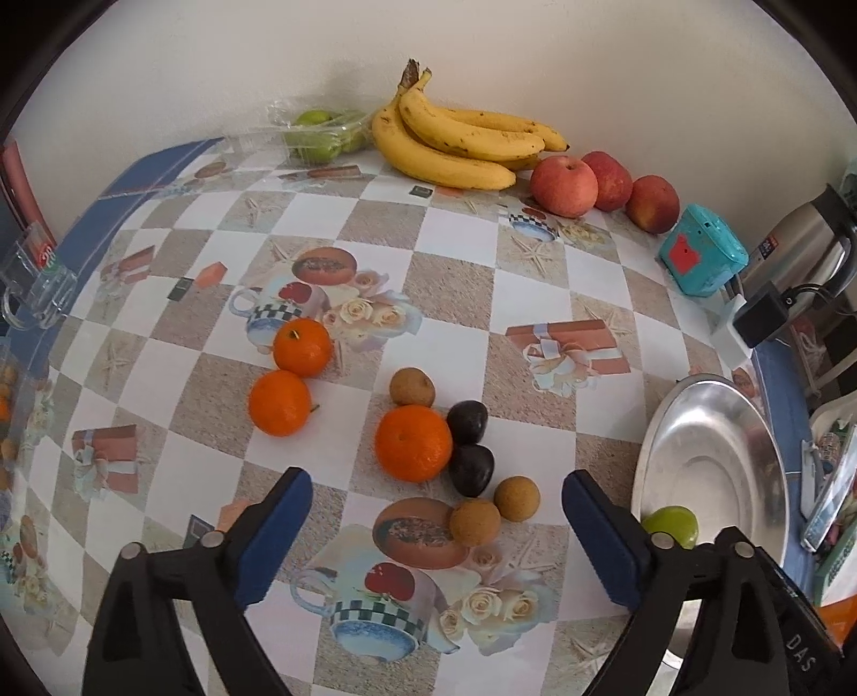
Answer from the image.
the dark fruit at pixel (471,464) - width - 2.3 centimetres
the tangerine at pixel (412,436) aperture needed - 3.9 centimetres
